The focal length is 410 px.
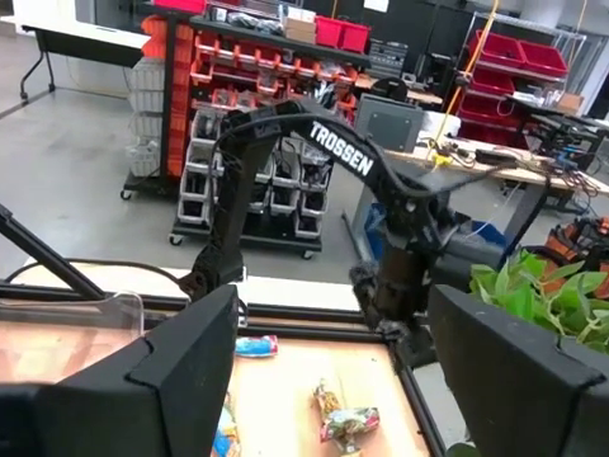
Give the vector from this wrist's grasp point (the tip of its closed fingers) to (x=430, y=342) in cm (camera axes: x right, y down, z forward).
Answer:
(13.8, 11.2, 36.5)

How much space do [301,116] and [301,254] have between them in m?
2.036

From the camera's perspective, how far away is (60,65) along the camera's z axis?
4.246 metres

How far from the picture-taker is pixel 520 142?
182.03 inches

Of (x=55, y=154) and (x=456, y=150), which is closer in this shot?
(x=456, y=150)

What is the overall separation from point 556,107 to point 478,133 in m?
0.774

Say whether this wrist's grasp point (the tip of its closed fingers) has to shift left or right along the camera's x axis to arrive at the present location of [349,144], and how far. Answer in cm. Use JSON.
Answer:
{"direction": "right", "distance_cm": 4.4}

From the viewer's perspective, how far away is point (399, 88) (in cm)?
345.7

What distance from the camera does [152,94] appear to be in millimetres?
2482

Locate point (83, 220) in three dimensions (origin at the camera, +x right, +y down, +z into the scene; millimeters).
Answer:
(-1264, -47, 2292)

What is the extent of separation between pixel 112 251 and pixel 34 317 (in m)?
1.538

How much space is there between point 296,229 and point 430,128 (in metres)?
1.198

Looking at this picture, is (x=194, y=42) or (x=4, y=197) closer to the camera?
(x=194, y=42)

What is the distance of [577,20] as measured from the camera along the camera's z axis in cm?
488.1

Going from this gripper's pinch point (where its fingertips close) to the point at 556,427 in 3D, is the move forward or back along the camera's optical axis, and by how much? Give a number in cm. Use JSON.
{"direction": "back", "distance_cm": 4.6}

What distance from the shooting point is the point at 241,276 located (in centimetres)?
73.7

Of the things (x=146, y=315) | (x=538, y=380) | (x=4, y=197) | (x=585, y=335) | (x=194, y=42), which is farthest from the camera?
(x=4, y=197)

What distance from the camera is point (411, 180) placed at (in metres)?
0.442

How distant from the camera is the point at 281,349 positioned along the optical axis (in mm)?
735

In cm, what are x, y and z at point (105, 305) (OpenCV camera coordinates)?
(-33.5, 12.9, 67.8)

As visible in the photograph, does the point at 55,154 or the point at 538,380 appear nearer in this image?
the point at 538,380

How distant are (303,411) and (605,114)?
4454 mm

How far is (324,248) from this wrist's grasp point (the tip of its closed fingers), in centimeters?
252.6

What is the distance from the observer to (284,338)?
2.492 ft

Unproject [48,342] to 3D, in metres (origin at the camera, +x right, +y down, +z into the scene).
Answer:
(-0.411, 0.183, 0.642)

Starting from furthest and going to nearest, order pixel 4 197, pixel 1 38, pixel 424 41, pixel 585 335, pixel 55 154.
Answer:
pixel 1 38 > pixel 424 41 > pixel 55 154 > pixel 4 197 > pixel 585 335

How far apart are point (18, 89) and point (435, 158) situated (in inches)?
153.50
